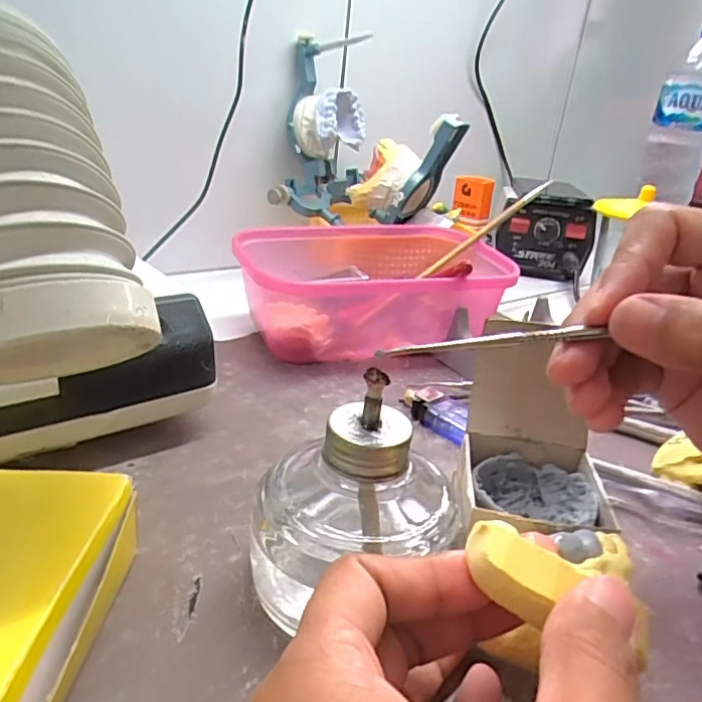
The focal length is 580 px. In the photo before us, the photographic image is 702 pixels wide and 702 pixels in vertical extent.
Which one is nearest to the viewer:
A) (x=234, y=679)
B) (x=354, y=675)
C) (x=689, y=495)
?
(x=354, y=675)

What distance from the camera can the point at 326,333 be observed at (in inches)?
15.67

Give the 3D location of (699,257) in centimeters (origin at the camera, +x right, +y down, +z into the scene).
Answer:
(11.4, -3.1, 19.0)

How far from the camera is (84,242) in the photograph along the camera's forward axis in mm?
165

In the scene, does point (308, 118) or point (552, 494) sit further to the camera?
point (308, 118)

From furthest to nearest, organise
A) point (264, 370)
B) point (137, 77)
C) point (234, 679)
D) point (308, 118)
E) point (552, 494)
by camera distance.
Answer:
point (137, 77) → point (308, 118) → point (264, 370) → point (552, 494) → point (234, 679)

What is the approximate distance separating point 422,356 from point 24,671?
0.31 m

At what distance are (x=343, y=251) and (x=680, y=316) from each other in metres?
0.32

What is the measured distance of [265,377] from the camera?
364mm

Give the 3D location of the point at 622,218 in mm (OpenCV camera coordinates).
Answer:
(253, -123, 541)

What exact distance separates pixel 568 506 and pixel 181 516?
0.527ft

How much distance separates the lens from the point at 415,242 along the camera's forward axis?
0.48 metres

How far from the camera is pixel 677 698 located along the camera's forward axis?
18.7 centimetres

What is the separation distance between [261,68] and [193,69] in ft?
0.20

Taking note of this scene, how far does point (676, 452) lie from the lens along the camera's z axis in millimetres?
288

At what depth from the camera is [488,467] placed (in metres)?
0.26

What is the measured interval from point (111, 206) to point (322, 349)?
21.7cm

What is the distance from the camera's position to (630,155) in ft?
3.52

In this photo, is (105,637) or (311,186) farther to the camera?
(311,186)

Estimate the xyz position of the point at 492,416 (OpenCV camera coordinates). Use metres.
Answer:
(0.062, 0.029, 0.256)

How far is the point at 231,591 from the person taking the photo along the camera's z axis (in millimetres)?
209

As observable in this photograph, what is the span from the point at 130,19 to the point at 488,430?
0.51m

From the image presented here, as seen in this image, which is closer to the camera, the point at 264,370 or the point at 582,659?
the point at 582,659
